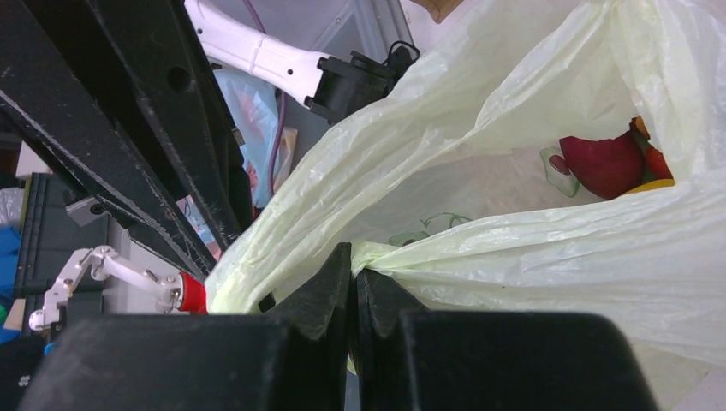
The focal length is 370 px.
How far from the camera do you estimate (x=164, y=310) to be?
0.972m

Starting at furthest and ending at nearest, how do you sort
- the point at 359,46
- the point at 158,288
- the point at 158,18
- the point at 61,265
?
the point at 61,265
the point at 158,288
the point at 359,46
the point at 158,18

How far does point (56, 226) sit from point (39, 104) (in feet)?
7.519

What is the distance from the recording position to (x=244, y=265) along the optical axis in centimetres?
12.0

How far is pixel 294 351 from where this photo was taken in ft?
0.120

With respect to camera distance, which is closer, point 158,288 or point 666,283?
point 666,283

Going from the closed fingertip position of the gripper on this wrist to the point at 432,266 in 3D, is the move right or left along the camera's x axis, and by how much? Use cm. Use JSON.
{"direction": "right", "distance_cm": 2.7}

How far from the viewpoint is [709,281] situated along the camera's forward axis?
12.6 centimetres

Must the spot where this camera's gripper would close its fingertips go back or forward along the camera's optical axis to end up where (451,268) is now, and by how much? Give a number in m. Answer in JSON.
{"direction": "back", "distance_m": 0.025}

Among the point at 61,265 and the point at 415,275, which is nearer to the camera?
the point at 415,275

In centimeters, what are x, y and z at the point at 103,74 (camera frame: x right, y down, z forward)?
(-8.3, -4.2, 11.8)

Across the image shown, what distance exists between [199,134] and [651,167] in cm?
33.0

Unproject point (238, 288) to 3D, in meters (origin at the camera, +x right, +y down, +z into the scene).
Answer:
(-0.039, 0.026, 0.118)

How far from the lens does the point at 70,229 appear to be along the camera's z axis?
189.5 centimetres

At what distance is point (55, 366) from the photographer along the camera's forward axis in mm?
30

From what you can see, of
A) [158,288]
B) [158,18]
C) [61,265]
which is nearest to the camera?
[158,18]

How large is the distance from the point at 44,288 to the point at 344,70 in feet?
6.712

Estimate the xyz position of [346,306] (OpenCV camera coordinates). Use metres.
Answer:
(-0.003, 0.025, 0.092)

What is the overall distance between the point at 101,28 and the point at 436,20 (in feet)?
1.561

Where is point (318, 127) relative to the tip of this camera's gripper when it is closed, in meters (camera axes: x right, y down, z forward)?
(-0.076, -0.166, 0.559)

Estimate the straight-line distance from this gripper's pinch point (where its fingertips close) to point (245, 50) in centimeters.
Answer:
37.4

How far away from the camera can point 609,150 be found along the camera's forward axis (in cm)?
28.9

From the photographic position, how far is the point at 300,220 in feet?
0.414

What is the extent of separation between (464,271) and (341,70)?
347mm

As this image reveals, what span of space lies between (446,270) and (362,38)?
1.945 ft

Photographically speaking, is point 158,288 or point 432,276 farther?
point 158,288

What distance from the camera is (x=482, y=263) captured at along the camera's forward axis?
0.415 ft
